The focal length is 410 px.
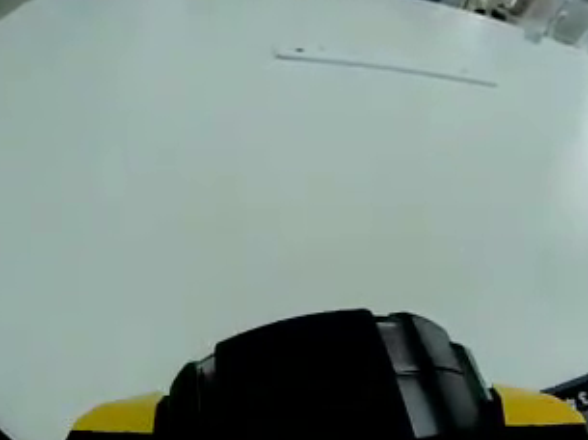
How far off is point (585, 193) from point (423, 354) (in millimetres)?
337

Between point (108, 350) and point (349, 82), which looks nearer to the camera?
point (108, 350)

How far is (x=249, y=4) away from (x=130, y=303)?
1.871ft

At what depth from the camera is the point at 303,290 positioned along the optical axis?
0.198 metres

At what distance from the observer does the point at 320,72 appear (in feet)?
1.338

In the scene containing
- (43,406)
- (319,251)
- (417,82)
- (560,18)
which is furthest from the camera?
(560,18)

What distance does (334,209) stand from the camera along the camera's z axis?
0.247m

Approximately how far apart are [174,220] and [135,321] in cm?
6.7

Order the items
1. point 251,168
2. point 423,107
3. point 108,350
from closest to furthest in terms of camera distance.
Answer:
point 108,350 < point 251,168 < point 423,107

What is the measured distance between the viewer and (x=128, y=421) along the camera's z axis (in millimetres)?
83

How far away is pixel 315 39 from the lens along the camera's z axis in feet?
1.634

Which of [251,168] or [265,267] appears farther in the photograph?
[251,168]

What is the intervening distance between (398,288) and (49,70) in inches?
15.04

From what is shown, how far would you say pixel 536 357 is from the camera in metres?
0.176

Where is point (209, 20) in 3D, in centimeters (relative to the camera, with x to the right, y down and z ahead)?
(-12.4, -27.1, 51.1)

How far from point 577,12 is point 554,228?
370.0cm

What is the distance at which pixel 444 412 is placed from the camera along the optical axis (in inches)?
2.83

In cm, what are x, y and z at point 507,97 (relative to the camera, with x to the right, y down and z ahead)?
(27.5, -15.8, 46.3)

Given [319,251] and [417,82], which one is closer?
[319,251]

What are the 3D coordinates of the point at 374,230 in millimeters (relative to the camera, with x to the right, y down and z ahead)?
(47, 6, 236)

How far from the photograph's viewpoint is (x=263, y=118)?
12.50 inches

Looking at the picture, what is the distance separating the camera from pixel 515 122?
1.325ft

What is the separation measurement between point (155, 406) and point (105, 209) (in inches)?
6.13
